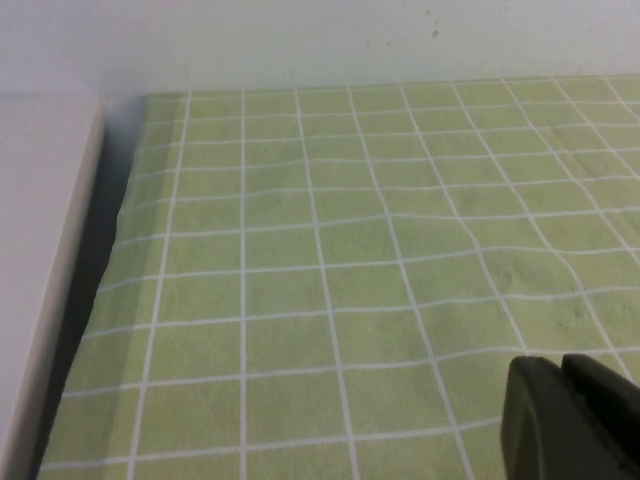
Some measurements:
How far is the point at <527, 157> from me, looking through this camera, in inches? 18.3 inches
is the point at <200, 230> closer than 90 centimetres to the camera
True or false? true
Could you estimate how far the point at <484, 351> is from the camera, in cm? 31.1 centimetres
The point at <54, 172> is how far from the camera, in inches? 17.6 inches
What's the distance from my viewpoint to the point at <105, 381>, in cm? 29.8 centimetres
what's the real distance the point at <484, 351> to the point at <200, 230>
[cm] 19.4 centimetres
